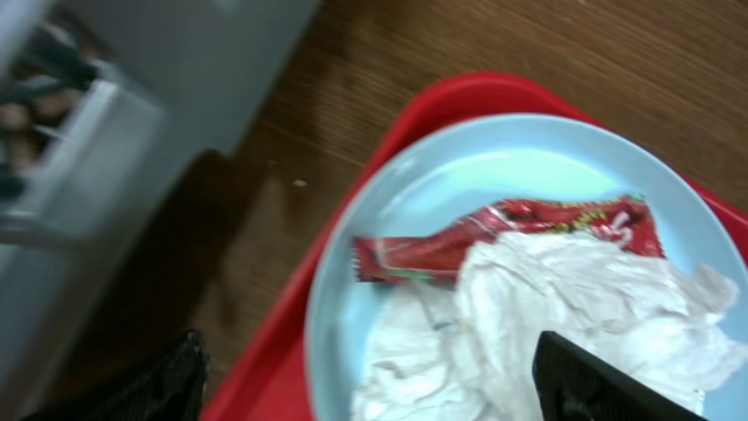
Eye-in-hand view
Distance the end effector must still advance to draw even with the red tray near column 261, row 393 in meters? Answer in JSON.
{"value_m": 0.042}
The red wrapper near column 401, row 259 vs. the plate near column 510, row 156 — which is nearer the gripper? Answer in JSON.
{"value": "red wrapper"}
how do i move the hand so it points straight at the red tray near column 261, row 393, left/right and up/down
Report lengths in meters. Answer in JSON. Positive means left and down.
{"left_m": 0.047, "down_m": 0.068}
